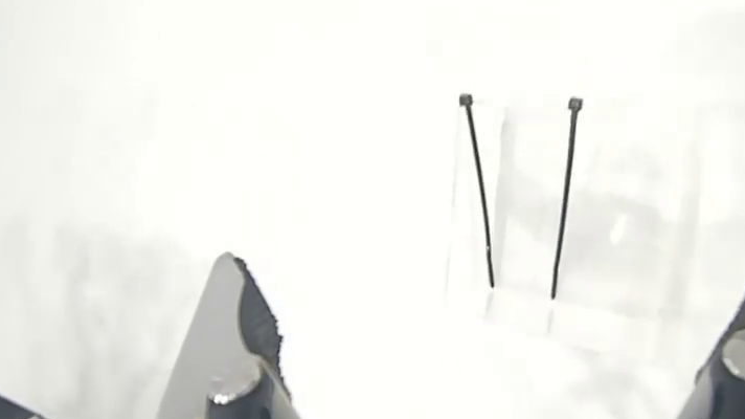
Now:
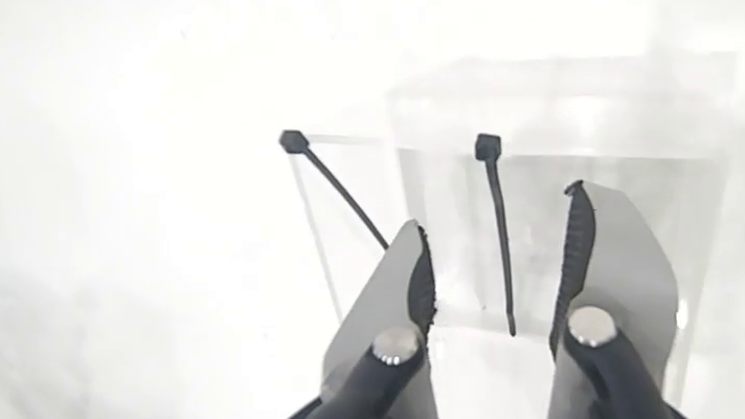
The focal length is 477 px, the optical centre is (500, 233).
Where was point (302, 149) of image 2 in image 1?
[467, 107]
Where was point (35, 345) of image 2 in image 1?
[139, 308]
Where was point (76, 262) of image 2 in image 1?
[222, 230]
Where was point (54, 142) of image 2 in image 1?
[259, 135]
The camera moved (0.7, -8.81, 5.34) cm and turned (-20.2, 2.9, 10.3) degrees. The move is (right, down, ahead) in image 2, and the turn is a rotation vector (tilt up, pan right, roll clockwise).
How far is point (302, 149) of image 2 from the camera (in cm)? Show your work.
Same point in image 1: (467, 107)
Lens distortion: small
Corrected for the turn = (467, 107) rotated by (20.2, -2.9, -10.3) degrees = (391, -89)
Disparity in y = -89 − 149 = -238 px
Pixels from centre = -89 − 233 = -322 px
Depth = (focal length × move down − pixels from centre × move ahead) / disparity = (477 × (-8.81) − (-322) × 5.34) / (-238) = (-4202.37 − (-1719.48)) / (-238) = -2482.89 / (-238) = 10.4 cm
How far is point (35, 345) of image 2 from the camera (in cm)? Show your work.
Same point in image 1: (139, 308)
Lens distortion: too large to triangulate
Depth ≈ 29.7 cm
